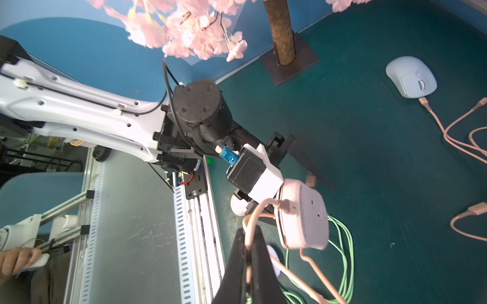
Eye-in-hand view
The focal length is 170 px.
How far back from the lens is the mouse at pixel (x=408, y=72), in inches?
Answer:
approx. 14.8in
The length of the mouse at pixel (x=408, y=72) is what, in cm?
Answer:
approx. 10.0cm
